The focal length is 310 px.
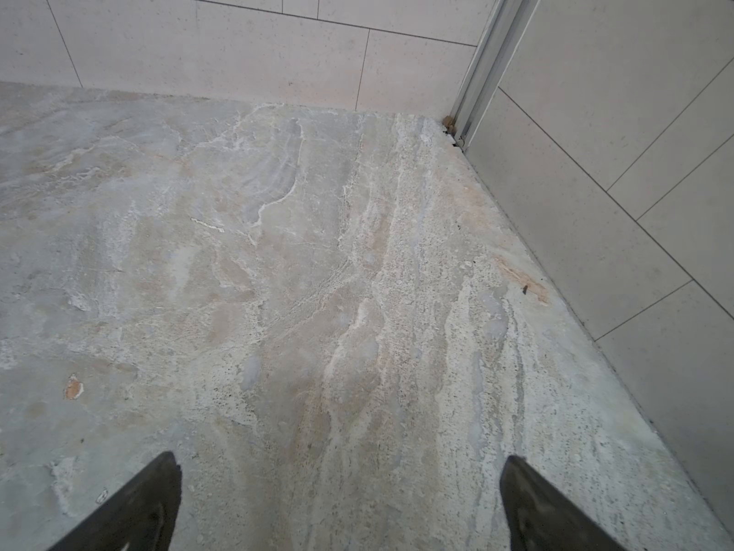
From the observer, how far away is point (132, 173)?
0.241m

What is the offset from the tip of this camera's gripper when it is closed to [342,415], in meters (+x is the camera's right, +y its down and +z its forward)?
(-0.009, 0.019, 0.073)

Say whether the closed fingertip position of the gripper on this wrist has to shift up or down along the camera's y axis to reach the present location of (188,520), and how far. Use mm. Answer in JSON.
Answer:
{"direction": "down", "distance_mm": 45}

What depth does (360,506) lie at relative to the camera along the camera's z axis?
0.144 m

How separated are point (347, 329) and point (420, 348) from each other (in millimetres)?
49

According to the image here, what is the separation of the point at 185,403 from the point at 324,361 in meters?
0.075

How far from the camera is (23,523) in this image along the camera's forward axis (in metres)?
0.114

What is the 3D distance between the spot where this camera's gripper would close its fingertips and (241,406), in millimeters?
90

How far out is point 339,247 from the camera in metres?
0.241

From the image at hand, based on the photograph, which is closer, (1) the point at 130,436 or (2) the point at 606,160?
(1) the point at 130,436

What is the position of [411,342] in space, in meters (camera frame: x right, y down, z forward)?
(0.029, 0.041, 0.205)

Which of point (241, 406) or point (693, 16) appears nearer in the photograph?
point (241, 406)

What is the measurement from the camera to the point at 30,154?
9.05 inches

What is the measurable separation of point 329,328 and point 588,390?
17.8cm

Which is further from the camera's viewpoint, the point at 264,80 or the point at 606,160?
the point at 264,80

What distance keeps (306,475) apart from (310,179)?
22.2 cm

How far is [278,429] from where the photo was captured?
15.6 centimetres

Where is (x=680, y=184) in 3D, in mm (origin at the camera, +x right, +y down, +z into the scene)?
(232, -63, 244)

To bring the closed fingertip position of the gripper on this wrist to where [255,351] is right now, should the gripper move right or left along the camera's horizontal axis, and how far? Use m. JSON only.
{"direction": "left", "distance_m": 0.062}

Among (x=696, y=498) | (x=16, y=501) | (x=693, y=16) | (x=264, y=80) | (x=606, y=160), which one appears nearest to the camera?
(x=16, y=501)

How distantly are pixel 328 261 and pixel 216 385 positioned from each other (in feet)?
0.354

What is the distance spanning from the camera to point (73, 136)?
25.2 cm

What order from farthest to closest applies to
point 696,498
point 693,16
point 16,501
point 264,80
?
point 264,80 > point 693,16 > point 696,498 > point 16,501

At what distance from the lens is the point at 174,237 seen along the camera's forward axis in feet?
0.698

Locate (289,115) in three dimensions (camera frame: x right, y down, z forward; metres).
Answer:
(-0.088, -0.168, 0.348)

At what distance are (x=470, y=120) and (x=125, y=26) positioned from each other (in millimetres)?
405

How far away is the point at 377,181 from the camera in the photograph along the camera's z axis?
305 mm
